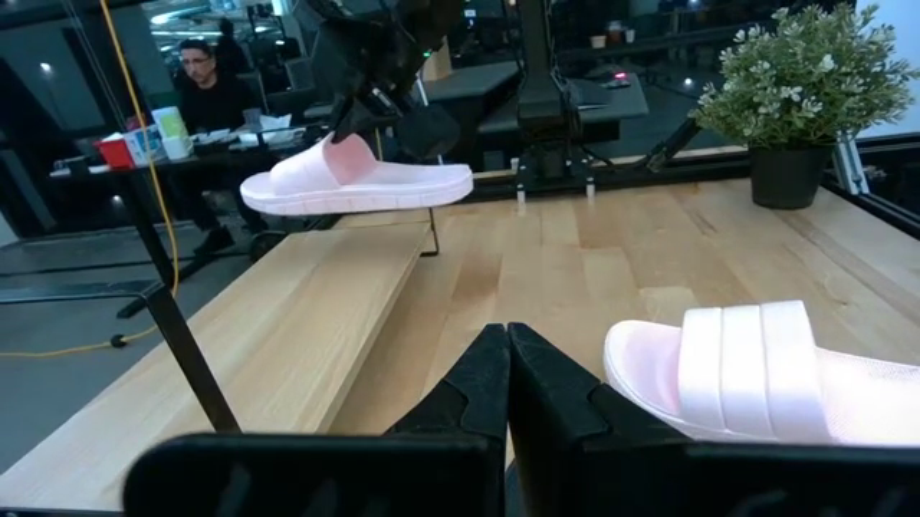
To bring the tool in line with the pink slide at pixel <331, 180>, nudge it left.
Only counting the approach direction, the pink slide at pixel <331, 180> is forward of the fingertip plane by 37.8 centimeters.
